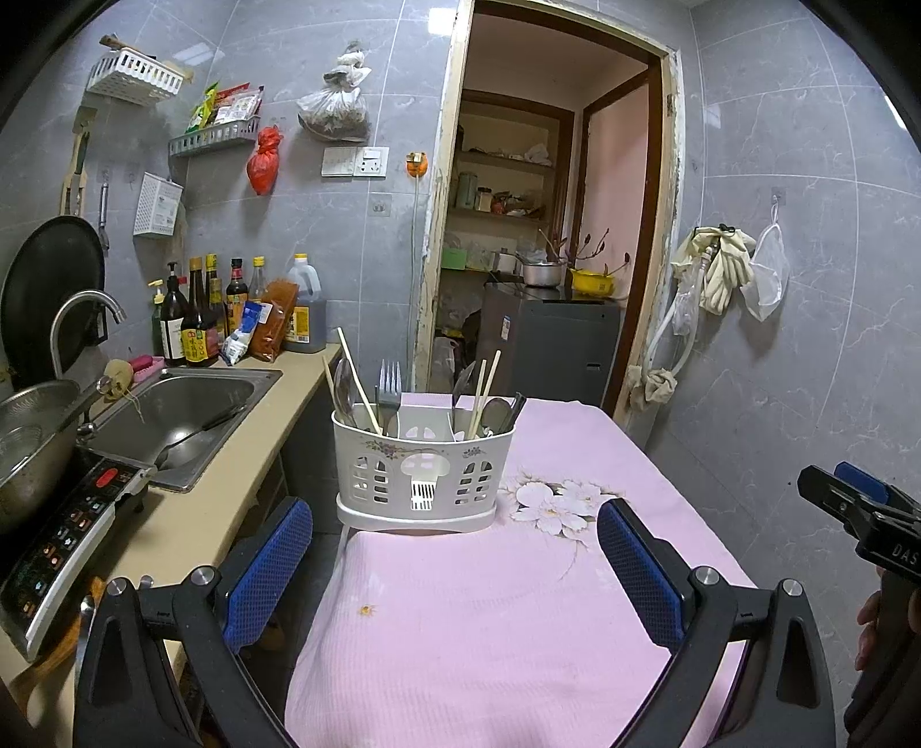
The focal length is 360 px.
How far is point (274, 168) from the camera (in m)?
0.670
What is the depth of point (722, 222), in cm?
74.3
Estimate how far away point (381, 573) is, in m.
0.319
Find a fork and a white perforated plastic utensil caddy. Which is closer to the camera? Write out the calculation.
Fork: at (388, 385), depth ≈ 38.5 cm
White perforated plastic utensil caddy: at (423, 479), depth ≈ 34.6 cm
Comparison: 34.6 < 38.5
Closer to the camera: white perforated plastic utensil caddy
